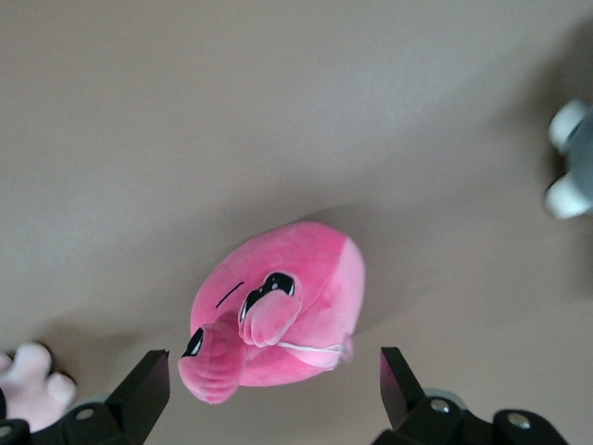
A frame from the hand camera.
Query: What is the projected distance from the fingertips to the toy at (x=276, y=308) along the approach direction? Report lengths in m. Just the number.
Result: 0.074
